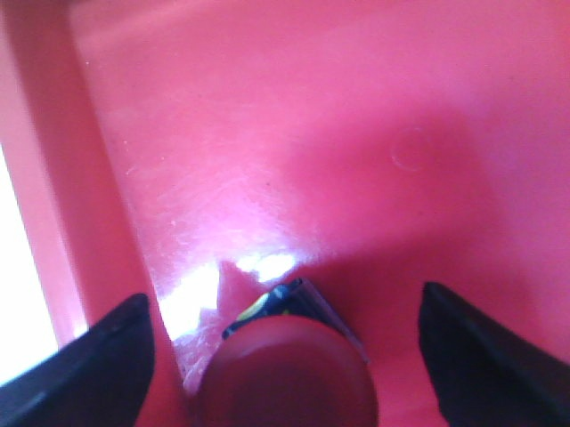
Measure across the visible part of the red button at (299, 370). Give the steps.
True span ≈ 3.3 cm
Endpoints: (206, 370), (369, 370)
Span in the image = 369 - 206 = 163 px
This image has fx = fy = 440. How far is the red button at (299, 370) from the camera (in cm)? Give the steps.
Distance = focal length * true span / span in the image = 440 * 3.3 / 163 = 8.9 cm
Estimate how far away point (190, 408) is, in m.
0.166
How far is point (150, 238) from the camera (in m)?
0.172
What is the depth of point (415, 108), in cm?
16.7
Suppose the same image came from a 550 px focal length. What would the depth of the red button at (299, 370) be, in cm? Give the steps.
Distance = focal length * true span / span in the image = 550 * 3.3 / 163 = 11.1 cm
